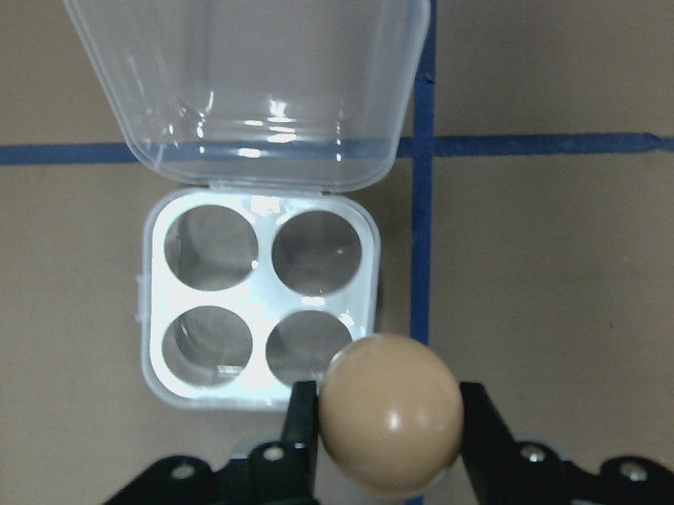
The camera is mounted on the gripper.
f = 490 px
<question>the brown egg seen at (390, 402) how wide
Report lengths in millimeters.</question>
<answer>44 millimeters</answer>
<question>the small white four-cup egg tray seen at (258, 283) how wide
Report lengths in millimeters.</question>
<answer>107 millimeters</answer>
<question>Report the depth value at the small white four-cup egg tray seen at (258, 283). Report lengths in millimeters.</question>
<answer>220 millimeters</answer>
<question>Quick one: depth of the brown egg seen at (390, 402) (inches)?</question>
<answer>5.2 inches</answer>
